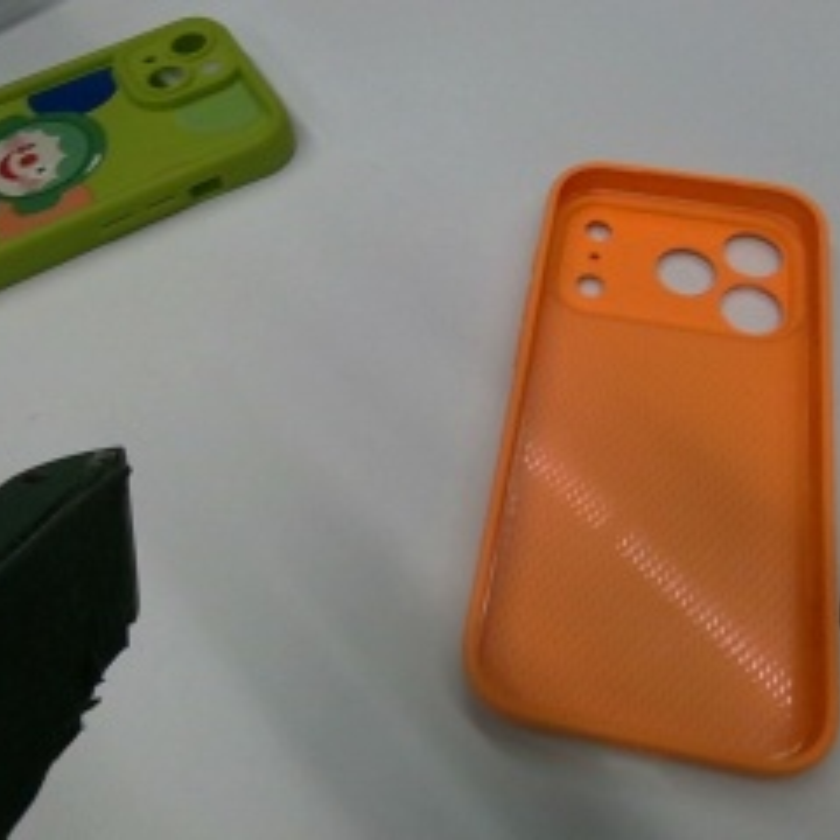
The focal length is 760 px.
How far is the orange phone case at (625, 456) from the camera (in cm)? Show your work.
Real span ≈ 7.7 cm
Endpoints: (501, 436), (832, 491)
Span in pixels = sqrt((832 - 501)^2 + (491 - 436)^2) = 336 px
Depth = focal length * real span / span in pixels = 760 * 7.7 / 336 = 17.4 cm
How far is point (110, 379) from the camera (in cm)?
20.8
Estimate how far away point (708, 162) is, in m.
0.235
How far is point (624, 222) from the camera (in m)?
0.223
